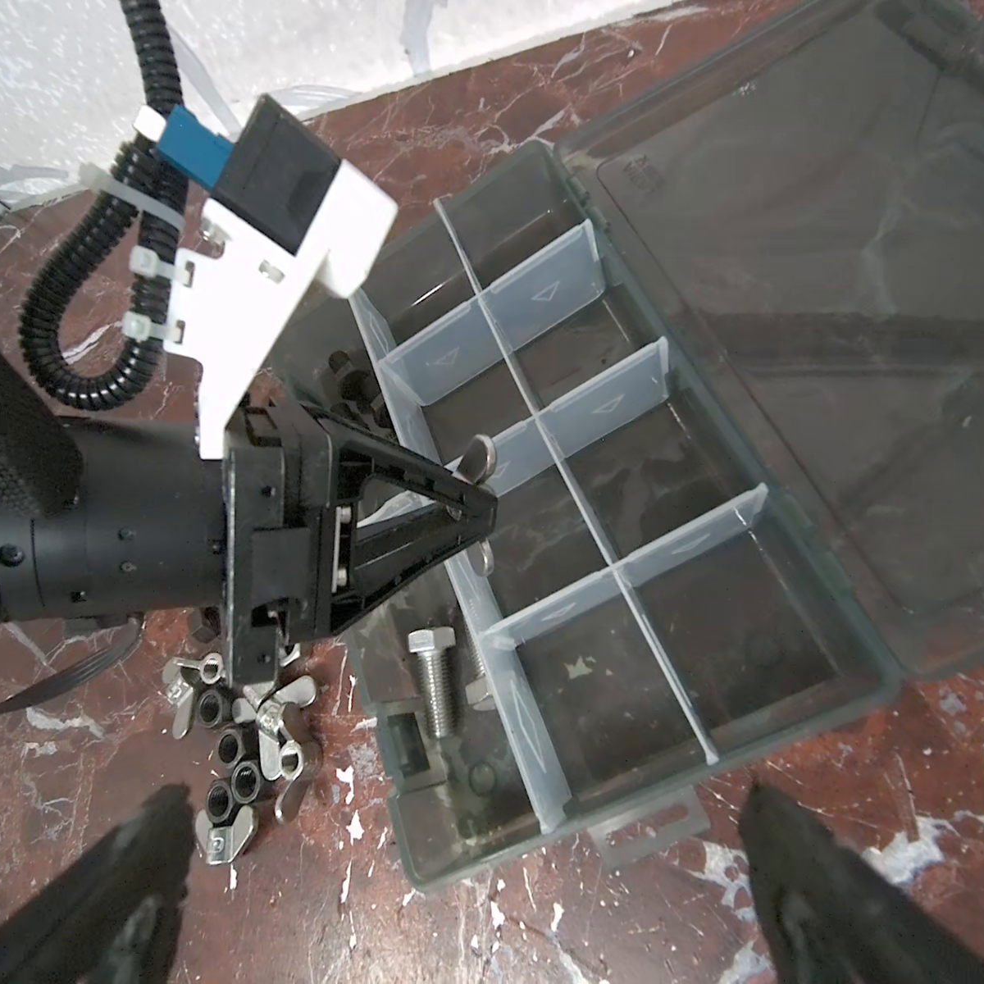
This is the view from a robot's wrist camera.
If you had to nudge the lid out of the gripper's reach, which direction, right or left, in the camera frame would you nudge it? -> right
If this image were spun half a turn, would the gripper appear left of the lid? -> no
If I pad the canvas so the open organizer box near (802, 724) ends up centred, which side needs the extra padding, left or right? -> right
